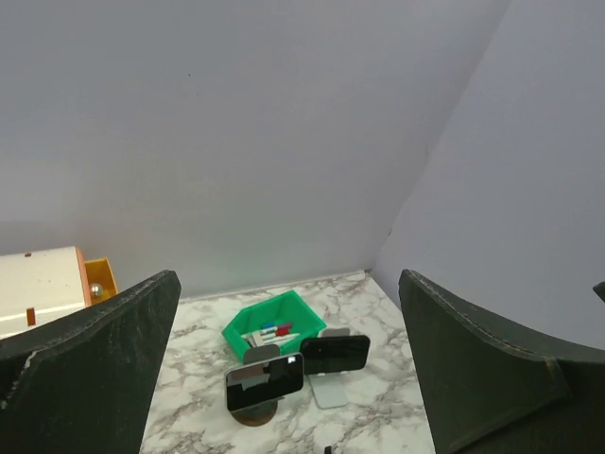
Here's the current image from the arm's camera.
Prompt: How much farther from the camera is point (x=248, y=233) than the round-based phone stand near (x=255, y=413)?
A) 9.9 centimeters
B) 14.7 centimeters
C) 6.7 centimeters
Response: B

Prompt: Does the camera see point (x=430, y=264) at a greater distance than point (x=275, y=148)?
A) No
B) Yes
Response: B

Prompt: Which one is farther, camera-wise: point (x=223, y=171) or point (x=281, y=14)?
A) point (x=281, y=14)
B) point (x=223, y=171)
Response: B

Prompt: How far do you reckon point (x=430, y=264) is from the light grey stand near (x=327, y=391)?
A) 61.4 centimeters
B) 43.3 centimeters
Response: B

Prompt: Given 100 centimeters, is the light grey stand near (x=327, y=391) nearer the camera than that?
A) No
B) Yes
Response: B

